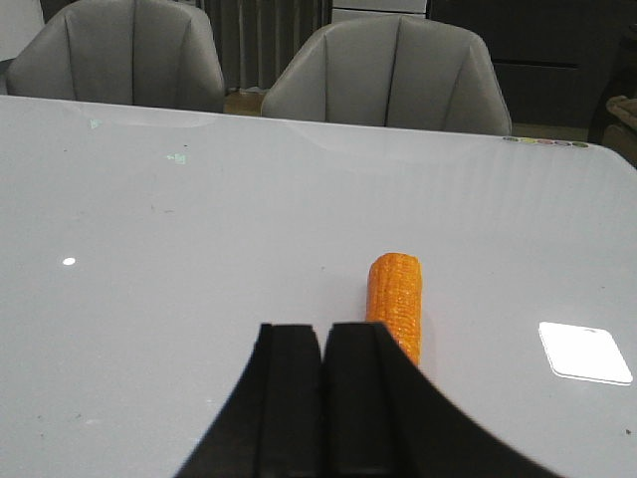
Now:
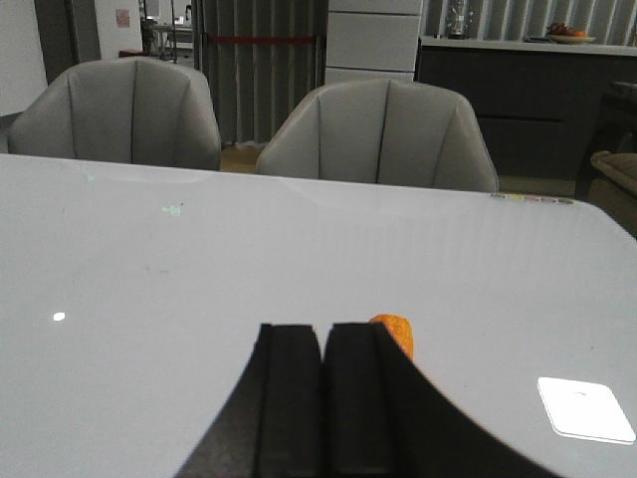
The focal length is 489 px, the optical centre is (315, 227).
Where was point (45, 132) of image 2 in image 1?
[44, 74]
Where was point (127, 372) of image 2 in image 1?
[134, 314]
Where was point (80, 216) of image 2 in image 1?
[82, 160]
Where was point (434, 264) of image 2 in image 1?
[441, 210]
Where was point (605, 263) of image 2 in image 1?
[615, 209]
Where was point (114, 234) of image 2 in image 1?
[118, 178]
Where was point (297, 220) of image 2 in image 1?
[302, 165]
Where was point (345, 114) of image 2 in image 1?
[353, 53]
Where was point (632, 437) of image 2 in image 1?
[629, 379]
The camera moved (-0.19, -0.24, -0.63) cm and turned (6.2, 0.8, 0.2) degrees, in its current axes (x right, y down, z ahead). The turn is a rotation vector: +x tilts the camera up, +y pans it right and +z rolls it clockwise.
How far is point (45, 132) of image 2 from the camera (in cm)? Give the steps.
Same point in image 1: (44, 74)
Lens distortion: small
Without the rotation = (44, 74) rotated by (-6.2, -0.8, -0.2) degrees = (42, 130)
Disparity in x = 42 - 45 = -3 px, too small to triangulate
Depth by eye ≈ 113.8 cm
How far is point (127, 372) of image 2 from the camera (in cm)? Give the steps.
Same point in image 1: (134, 314)
Lens distortion: small
Without the rotation = (134, 314) rotated by (-6.2, -0.8, -0.2) degrees = (122, 371)
Disparity in x = 122 - 127 = -5 px, too small to triangulate
Depth by eye ≈ 40.2 cm
